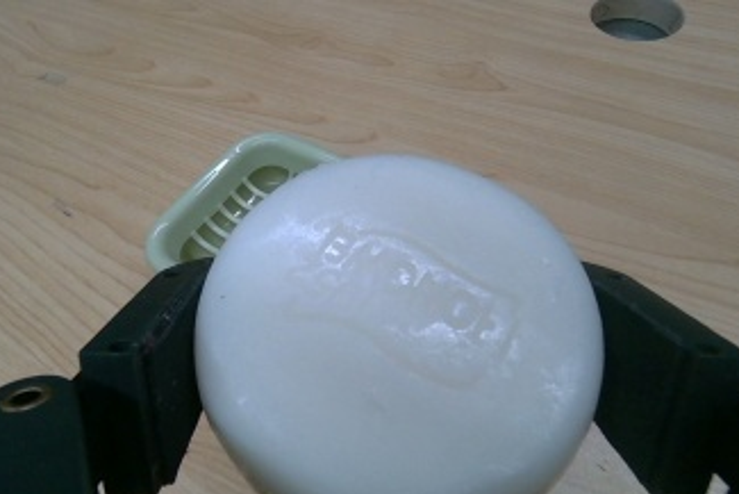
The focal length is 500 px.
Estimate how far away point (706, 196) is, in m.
0.217
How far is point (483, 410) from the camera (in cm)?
6.9
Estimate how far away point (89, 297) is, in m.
0.230
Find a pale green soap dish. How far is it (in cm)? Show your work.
Pixel: (262, 162)
Edge pixels: (149, 259), (302, 140)
Size in pixels = sqrt((302 - 149)**2 + (259 - 140)**2) = 194 px
True size ~ 8.3 cm
Distance = focal length * true size / size in pixels = 500 * 8.3 / 194 = 21.4 cm
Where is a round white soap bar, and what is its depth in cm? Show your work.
Pixel: (401, 338)
Edge pixels: (196, 350), (601, 350)
Size in pixels = 601 - 196 = 405 px
True size ~ 6.2 cm
Distance = focal length * true size / size in pixels = 500 * 6.2 / 405 = 7.7 cm
